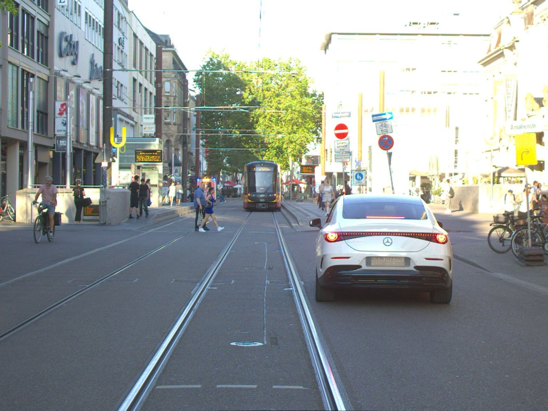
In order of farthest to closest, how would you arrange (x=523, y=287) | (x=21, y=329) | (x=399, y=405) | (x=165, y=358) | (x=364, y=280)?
(x=523, y=287)
(x=364, y=280)
(x=21, y=329)
(x=165, y=358)
(x=399, y=405)

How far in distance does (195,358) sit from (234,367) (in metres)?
0.69

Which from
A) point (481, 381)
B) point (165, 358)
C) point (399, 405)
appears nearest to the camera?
point (399, 405)

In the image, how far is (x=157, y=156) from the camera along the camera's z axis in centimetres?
7048

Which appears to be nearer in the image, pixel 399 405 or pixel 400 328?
pixel 399 405

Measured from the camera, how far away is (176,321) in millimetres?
13488

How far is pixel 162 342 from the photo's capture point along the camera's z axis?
11.8m

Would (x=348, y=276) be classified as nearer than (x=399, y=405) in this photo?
No

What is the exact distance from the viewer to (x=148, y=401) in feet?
27.9

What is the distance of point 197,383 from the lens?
9.39 metres

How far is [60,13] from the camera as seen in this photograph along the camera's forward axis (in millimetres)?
72674

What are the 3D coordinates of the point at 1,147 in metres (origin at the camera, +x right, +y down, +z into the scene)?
(-13.65, -2.91, 58.98)

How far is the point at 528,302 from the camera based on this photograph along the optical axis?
16422 millimetres

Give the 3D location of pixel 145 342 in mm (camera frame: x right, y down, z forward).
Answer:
(-1276, 1351, 11699)

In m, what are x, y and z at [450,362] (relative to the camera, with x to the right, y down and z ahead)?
(1.57, 1.39, 10.44)

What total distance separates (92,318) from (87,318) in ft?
0.46

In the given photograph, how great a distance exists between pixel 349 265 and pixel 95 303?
348cm

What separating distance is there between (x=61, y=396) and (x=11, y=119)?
52.3 m

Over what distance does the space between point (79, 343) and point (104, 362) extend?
1231mm

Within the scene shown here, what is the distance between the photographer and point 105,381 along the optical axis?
930 centimetres

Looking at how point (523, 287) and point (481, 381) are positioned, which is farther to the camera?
point (523, 287)

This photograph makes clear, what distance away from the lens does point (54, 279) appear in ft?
63.7

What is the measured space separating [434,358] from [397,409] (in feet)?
8.69
